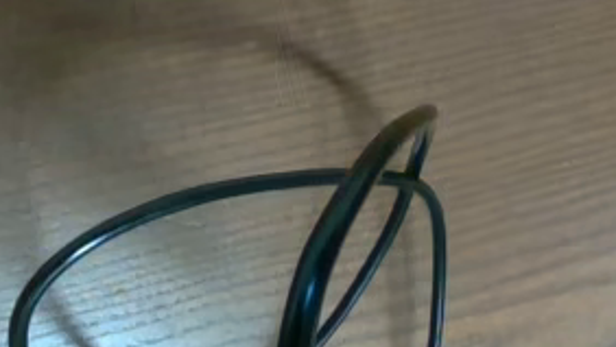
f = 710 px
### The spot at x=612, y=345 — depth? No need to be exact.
0.29 m.

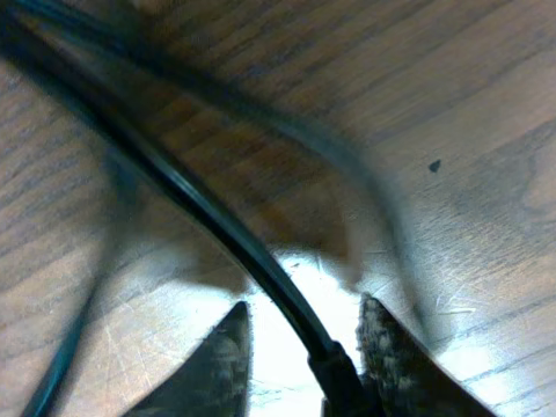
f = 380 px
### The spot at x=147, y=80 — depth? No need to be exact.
0.09 m.

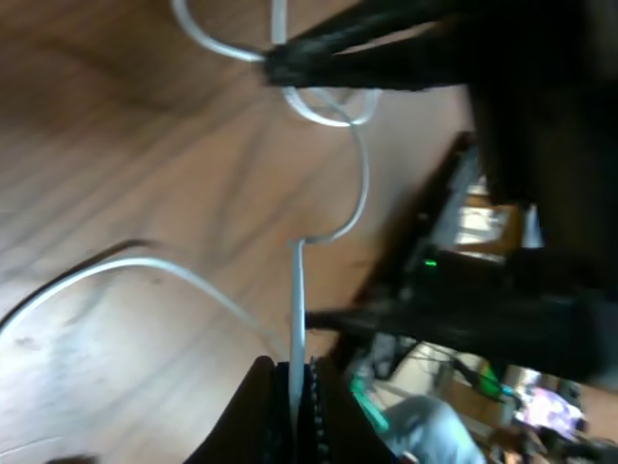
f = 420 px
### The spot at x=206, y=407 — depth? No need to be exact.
0.23 m.

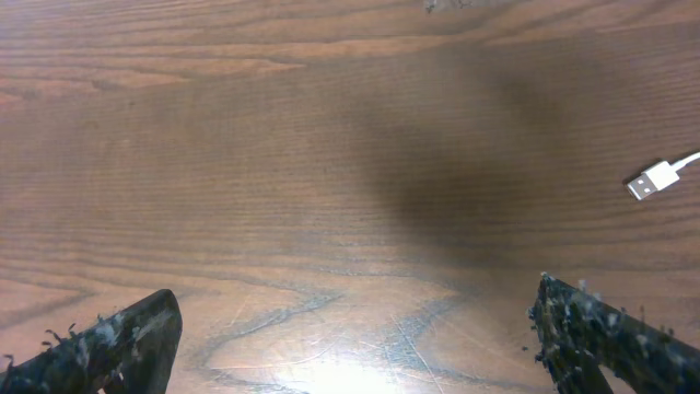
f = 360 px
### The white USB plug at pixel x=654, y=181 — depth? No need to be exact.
0.21 m.

